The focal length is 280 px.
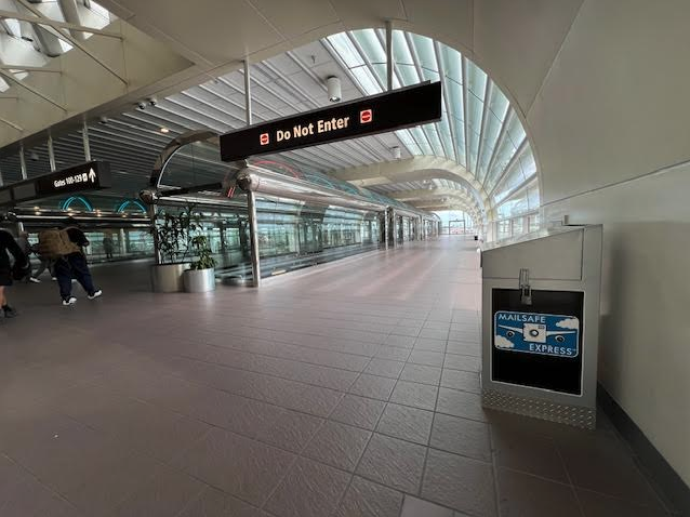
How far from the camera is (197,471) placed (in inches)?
58.3

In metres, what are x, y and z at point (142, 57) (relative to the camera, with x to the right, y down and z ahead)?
(-3.17, -3.14, 4.44)

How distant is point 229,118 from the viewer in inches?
293

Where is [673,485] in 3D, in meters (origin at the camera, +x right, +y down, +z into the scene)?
(1.45, 1.00, 1.25)

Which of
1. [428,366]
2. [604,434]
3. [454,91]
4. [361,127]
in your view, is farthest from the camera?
[454,91]

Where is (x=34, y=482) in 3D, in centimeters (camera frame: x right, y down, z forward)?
(-158, 114, 144)

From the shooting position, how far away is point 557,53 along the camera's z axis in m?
2.23

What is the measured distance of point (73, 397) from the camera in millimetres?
2225

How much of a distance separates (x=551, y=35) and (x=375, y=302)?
390 cm

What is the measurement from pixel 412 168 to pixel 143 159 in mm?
10409

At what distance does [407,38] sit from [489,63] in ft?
7.67

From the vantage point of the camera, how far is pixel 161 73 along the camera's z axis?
168 inches

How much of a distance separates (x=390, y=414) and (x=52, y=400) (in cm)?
258

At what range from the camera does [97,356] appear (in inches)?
118

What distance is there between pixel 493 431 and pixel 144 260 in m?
21.3

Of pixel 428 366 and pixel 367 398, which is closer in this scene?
pixel 367 398

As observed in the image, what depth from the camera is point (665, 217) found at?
130 cm

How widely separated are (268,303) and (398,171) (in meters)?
9.25

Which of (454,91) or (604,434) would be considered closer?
(604,434)

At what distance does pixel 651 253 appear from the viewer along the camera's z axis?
141 cm

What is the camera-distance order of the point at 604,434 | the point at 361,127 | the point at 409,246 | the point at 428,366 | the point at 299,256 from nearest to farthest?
the point at 604,434
the point at 428,366
the point at 361,127
the point at 299,256
the point at 409,246

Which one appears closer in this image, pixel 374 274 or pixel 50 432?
pixel 50 432

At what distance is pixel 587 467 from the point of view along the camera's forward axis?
1.43 metres
